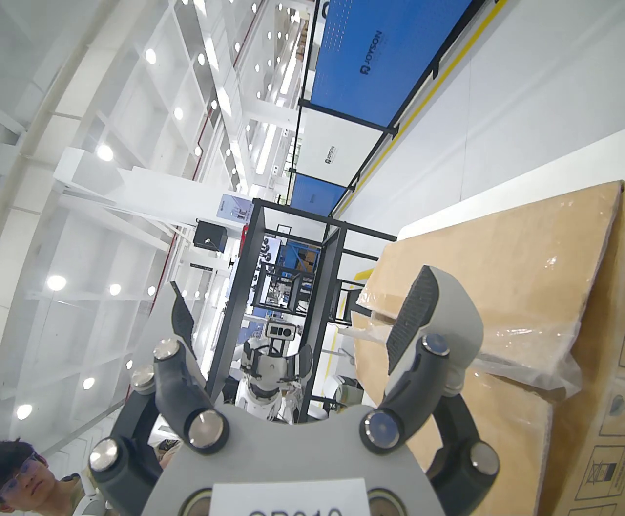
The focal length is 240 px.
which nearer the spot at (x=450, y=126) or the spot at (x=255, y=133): The spot at (x=450, y=126)
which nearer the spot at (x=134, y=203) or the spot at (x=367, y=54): The spot at (x=367, y=54)
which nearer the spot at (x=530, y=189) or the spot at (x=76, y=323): The spot at (x=530, y=189)
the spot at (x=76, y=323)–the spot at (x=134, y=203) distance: 1.94 metres
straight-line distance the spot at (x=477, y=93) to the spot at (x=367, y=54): 0.94 metres
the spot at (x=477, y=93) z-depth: 1.35 metres
